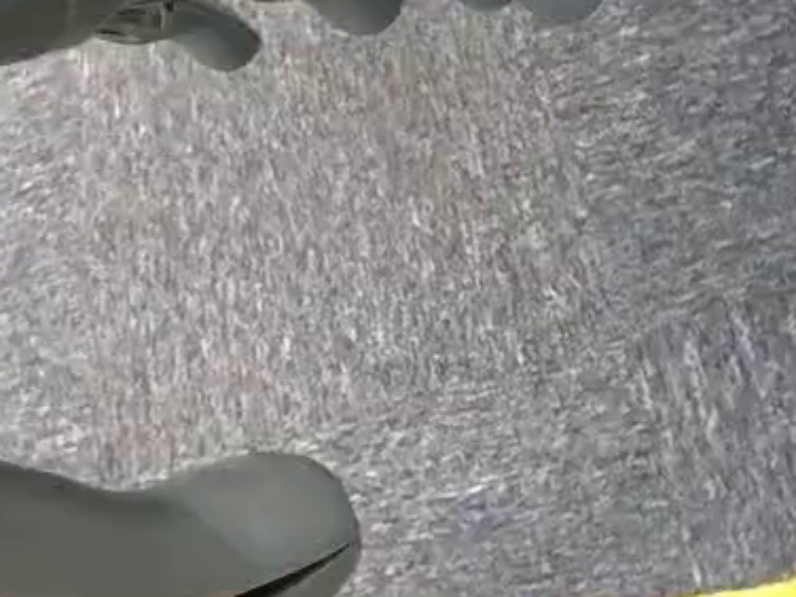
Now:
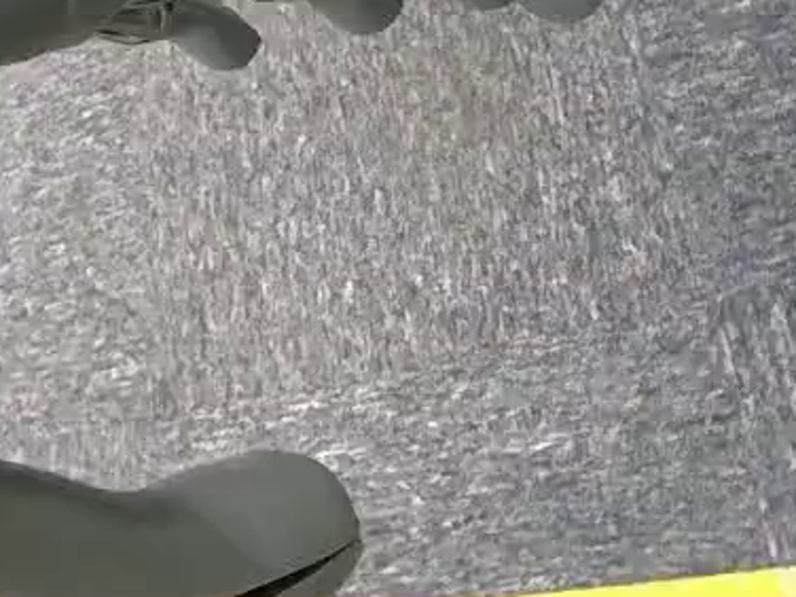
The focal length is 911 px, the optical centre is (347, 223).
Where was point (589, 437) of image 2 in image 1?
[520, 478]
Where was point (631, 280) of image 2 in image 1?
[553, 324]
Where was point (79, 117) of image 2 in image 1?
[19, 188]
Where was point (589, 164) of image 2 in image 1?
[509, 214]
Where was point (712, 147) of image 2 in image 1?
[622, 193]
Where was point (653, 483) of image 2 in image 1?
[582, 520]
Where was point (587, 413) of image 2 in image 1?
[517, 455]
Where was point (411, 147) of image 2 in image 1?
[341, 204]
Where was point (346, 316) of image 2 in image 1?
[284, 372]
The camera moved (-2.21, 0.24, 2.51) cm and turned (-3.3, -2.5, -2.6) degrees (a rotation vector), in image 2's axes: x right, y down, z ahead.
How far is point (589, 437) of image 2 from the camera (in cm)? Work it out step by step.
Match in image 1: (520, 478)
Lens distortion: small
Corrected for the turn = (520, 478) rotated by (3.3, 2.5, 2.6) degrees = (548, 433)
Parallax in x = 548 - 589 = -41 px
Pixels from centre = 548 - 347 = 201 px
Depth = (focal length × move right - pixels from centre × move ahead) / parallax = (911 × (-2.21) - 201 × 2.51) / (-41) = (-2013.31 - 504.51) / (-41) = -2517.82 / (-41) = 61.4 cm
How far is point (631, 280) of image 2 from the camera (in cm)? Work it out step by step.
Match in image 1: (553, 324)
Lens distortion: small
Corrected for the turn = (553, 324) rotated by (3.3, 2.5, 2.6) degrees = (590, 282)
Parallax in x = 590 - 631 = -41 px
Pixels from centre = 590 - 347 = 243 px
Depth = (focal length × move right - pixels from centre × move ahead) / parallax = (911 × (-2.21) - 243 × 2.51) / (-41) = (-2013.31 - 609.93) / (-41) = -2623.24 / (-41) = 64.0 cm
